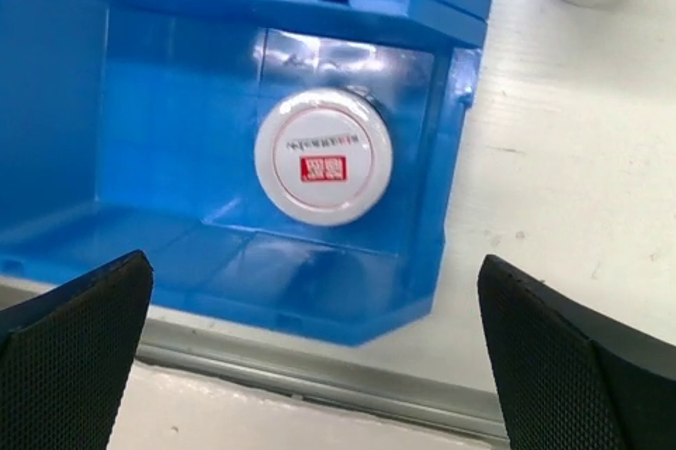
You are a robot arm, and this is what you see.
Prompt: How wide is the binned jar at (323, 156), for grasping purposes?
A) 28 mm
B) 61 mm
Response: B

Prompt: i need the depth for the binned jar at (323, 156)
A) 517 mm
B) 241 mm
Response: B

